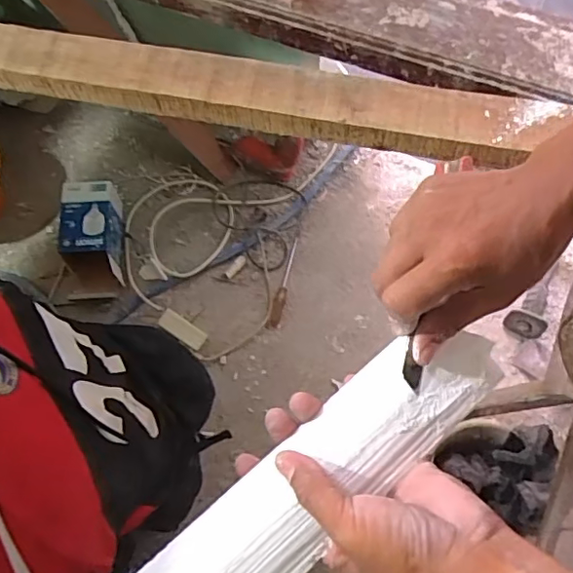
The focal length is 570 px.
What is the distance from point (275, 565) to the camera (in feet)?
1.151

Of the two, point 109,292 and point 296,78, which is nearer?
point 296,78

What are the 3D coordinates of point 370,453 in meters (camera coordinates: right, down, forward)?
(0.055, 0.109, 0.370)

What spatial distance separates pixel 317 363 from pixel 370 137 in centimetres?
79.2

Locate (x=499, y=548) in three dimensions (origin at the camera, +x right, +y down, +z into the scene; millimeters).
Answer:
(115, 142, 308)

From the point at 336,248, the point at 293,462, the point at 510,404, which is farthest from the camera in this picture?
the point at 336,248

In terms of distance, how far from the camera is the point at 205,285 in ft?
4.214

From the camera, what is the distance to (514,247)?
1.121 feet

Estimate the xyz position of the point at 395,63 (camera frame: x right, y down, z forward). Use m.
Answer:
(0.125, -0.255, 0.651)

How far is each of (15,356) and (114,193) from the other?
79.9 centimetres

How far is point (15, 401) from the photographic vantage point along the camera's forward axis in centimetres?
50.6

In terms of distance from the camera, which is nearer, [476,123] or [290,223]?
[476,123]

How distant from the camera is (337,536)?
1.061 feet

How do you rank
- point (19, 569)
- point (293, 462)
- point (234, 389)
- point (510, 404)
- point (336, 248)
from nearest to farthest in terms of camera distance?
point (293, 462) → point (19, 569) → point (510, 404) → point (234, 389) → point (336, 248)

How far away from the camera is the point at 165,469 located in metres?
0.770

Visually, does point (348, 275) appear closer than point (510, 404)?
No

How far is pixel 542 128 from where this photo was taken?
19.07 inches

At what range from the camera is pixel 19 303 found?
2.030 ft

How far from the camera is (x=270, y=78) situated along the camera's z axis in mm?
513

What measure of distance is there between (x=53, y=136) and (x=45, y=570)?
1.178 m

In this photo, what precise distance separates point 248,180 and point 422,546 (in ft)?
3.853

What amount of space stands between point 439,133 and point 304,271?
0.841 meters

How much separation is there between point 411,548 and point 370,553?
0.078ft
